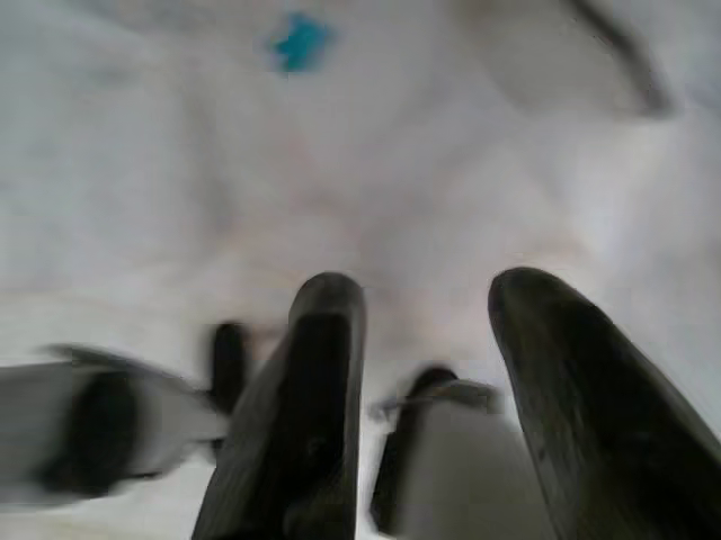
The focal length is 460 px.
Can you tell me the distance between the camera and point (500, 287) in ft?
0.330

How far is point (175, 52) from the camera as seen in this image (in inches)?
29.37

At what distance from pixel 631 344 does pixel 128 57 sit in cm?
89.2

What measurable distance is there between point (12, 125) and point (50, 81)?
0.097 meters

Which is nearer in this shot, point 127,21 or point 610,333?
point 610,333

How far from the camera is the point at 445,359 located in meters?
0.620

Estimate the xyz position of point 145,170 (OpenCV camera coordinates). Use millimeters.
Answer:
(-355, -154, 738)

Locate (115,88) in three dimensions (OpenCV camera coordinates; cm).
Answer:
(-41.8, -29.7, 76.1)

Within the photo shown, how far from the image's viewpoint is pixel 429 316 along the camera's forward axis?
2.059ft

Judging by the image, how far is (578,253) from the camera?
63.5 centimetres

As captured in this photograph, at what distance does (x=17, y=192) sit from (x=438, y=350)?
734mm

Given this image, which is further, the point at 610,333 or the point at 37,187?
the point at 37,187

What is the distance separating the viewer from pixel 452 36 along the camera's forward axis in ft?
2.376

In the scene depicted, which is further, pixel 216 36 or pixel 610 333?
pixel 216 36

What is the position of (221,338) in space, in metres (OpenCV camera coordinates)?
(-0.197, 0.102, 0.630)

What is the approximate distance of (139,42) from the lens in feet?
2.495

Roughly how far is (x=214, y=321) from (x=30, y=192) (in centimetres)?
41.3

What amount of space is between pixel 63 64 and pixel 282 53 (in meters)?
0.395

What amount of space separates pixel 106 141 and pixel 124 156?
4.5 cm

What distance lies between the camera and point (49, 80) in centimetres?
77.4

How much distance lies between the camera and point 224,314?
0.644 m
